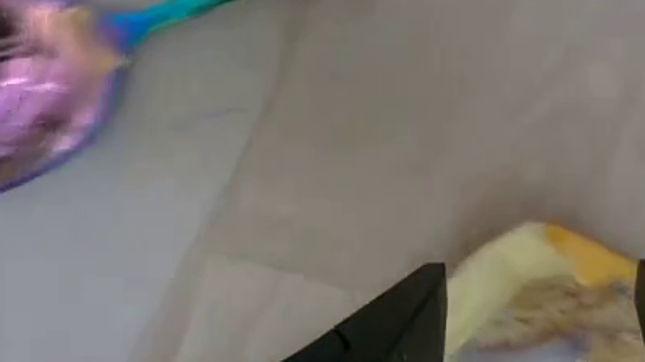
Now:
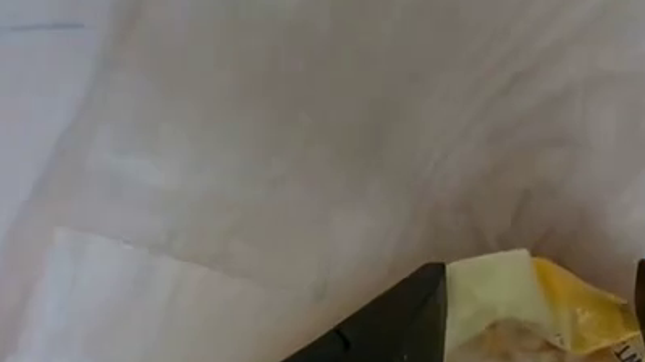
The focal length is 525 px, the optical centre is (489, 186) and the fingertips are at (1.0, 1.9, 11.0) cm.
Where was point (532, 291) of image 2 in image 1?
[549, 254]
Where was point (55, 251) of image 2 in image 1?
[206, 275]
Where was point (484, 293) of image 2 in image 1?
[516, 261]
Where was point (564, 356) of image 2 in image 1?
[581, 299]
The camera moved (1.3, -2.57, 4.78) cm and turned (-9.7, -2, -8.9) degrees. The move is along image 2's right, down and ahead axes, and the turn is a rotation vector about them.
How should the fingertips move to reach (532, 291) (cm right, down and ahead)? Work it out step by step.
Same point in image 1: (549, 254)
Lens distortion: small
Corrected for the turn = (549, 254) rotated by (9.7, 2, 8.9) degrees = (563, 175)
Shift in y = 175 - 291 = -116 px
Pixels from centre = 175 - 186 = -11 px
Depth = (focal length * move down - pixels from centre * move ahead) / shift = (525 * (-2.57) - (-11) * 4.78) / (-116) = (-1349.25 - (-52.58)) / (-116) = -1296.67 / (-116) = 11.2 cm
Right of the camera = (x - centre x) * depth / focal length = (532 - 489) * 11.2 / 525 = 0.9 cm
Down from the camera = (y - centre y) * depth / focal length = (291 - 186) * 11.2 / 525 = 2.2 cm
From the fingertips = (right, down, depth) - fingertips = (0.9, 2.2, 11.2) - (1.0, 1.9, 11.0) = (-0.1, 0.3, 0.2) cm
Between the fingers? yes
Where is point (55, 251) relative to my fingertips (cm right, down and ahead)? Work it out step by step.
Same point in image 1: (206, 275)
Lens distortion: small
Corrected for the turn = (206, 275) rotated by (9.7, 2, 8.9) degrees = (228, 143)
Shift in x = 228 - 55 = 173 px
Pixels from centre = 228 - 489 = -261 px
Depth = (focal length * move right - pixels from centre * move ahead) / shift = (525 * 1.3 - (-261) * 4.78) / 173 = (682.5 - (-1247.58)) / 173 = 1930.08 / 173 = 11.2 cm
Right of the camera = (x - centre x) * depth / focal length = (55 - 489) * 11.2 / 525 = -9.3 cm
Down from the camera = (y - centre y) * depth / focal length = (251 - 186) * 11.2 / 525 = 1.4 cm
From the fingertips = (right, down, depth) - fingertips = (-9.3, 1.4, 11.2) - (1.0, 1.9, 11.0) = (-10.3, -0.5, 0.2) cm
Between the fingers? no
